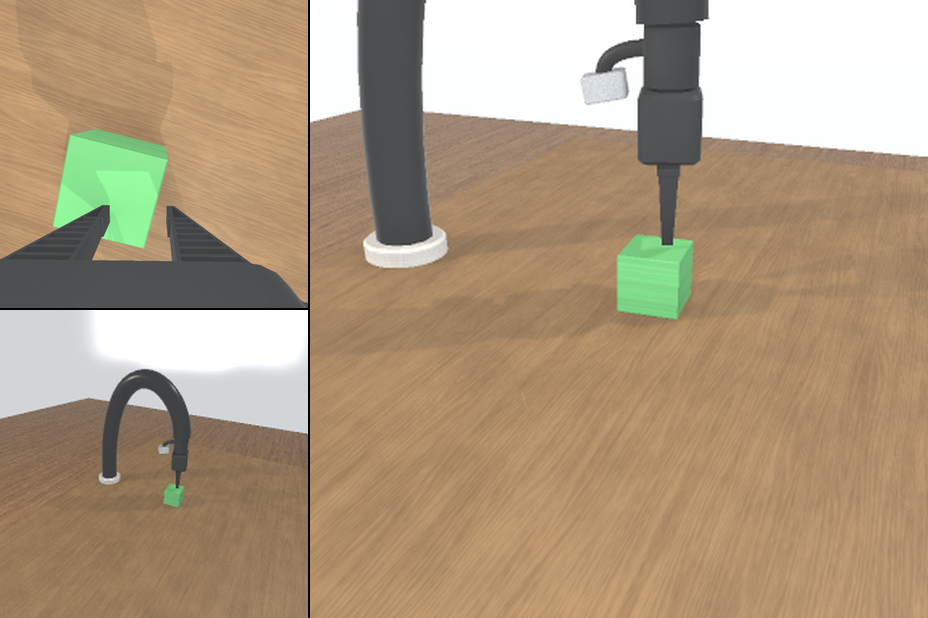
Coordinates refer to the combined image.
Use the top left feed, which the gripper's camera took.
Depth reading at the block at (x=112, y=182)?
Approx. 0.131 m.
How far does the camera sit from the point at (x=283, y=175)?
Approx. 0.186 m.
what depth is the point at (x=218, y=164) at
Approx. 0.185 m.
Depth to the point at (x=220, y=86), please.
Approx. 0.175 m.
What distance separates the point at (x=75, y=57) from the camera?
Approx. 0.174 m.
